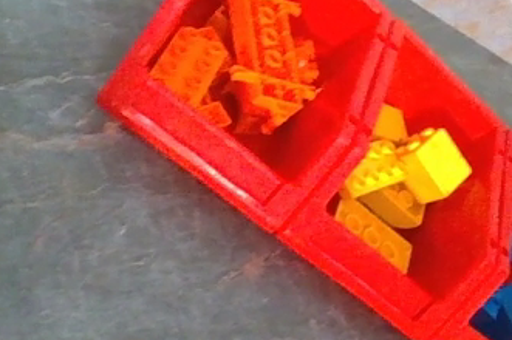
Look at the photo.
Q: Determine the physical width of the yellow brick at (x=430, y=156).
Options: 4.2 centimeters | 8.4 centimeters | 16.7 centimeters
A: 4.2 centimeters
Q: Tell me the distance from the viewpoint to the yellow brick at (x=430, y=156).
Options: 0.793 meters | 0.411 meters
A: 0.411 meters
